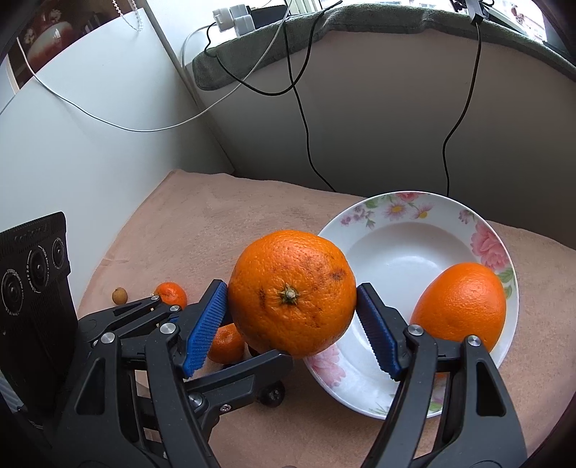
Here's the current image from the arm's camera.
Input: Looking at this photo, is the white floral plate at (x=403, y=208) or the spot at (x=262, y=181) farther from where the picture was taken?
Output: The spot at (x=262, y=181)
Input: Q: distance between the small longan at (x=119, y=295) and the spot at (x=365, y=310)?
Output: 12.7 in
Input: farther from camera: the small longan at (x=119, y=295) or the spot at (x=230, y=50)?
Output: The spot at (x=230, y=50)
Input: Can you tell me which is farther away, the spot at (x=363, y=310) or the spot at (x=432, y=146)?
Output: The spot at (x=432, y=146)
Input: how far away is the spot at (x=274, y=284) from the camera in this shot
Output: 3.9 in
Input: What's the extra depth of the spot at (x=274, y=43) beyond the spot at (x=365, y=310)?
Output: 5.6 in
